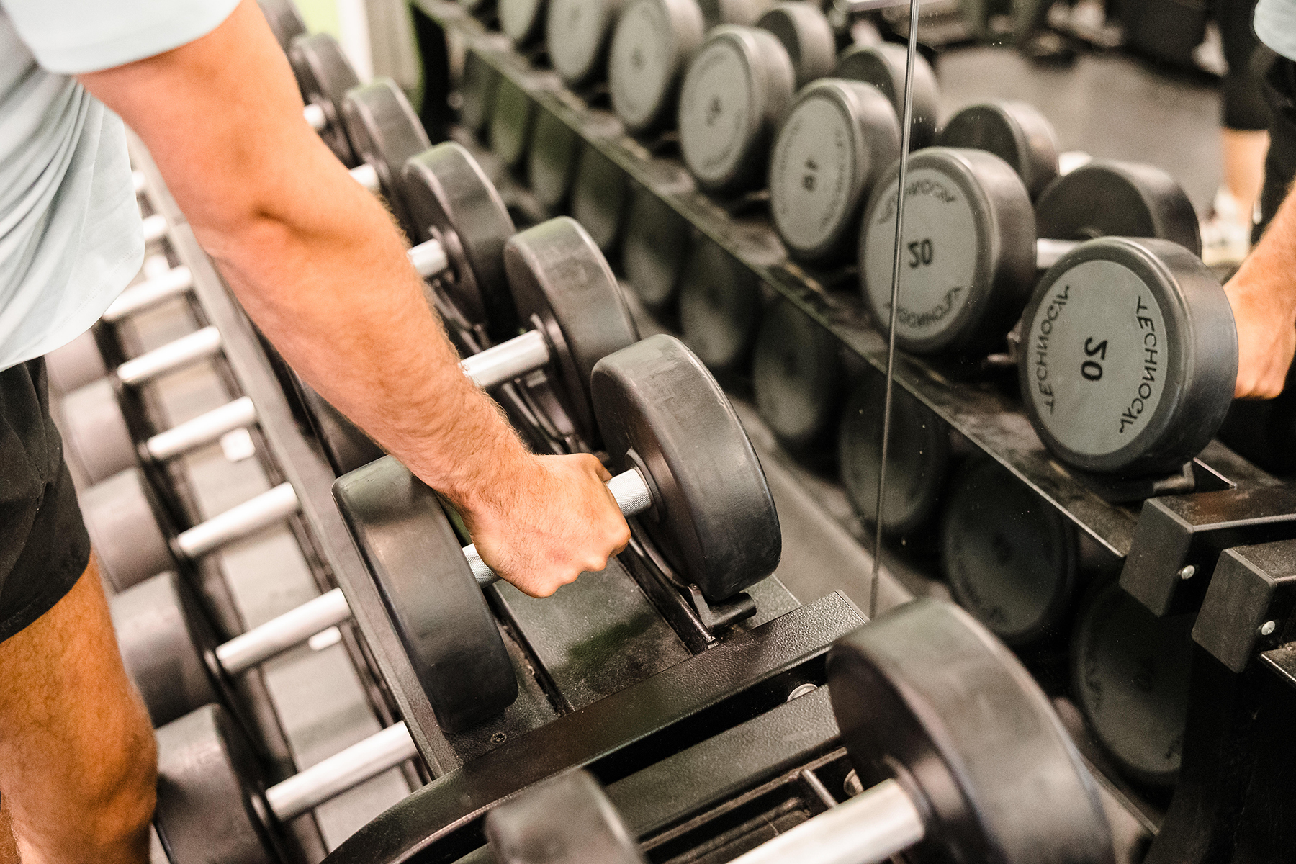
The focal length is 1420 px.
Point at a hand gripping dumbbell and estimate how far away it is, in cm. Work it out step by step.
Pixel: (652, 483)
Edge pixels: (388, 612), (745, 437)
Span in pixels = √((745 - 388)² + (612 - 437)²) = 398 px
Physical span ≈ 26.7 cm
Distance = focal length · physical span / span in pixels = 1420 · 26.7 / 398 = 95.3 cm
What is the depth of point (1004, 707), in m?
0.74
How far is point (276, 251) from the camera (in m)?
0.79
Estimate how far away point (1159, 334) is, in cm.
107.7
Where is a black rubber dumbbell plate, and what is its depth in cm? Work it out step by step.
Pixel: (429, 593)
Edge pixels: (369, 464), (489, 718)
Span in pixels = √((489 - 369)² + (718 - 464)²) = 281 px
Physical span ≈ 18.3 cm
Distance = focal length · physical span / span in pixels = 1420 · 18.3 / 281 = 92.5 cm
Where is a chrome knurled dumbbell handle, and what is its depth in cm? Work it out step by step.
Pixel: (623, 497)
Edge pixels: (472, 570), (647, 483)
Span in pixels = √((647 - 472)² + (570 - 483)²) = 195 px
Physical span ≈ 13.6 cm
Distance = focal length · physical span / span in pixels = 1420 · 13.6 / 195 = 99.0 cm
